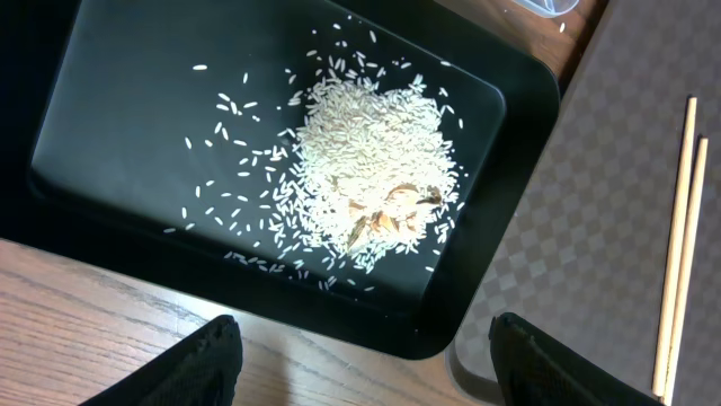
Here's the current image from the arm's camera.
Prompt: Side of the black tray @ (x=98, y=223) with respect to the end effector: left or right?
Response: left

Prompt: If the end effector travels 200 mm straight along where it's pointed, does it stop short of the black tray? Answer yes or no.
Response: no

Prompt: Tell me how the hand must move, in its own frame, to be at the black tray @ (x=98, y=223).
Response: left 152 mm, down 30 mm and forward 111 mm

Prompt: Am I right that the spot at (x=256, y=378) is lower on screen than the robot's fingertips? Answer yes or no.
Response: yes

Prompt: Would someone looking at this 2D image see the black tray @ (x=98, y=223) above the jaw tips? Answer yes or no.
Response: yes

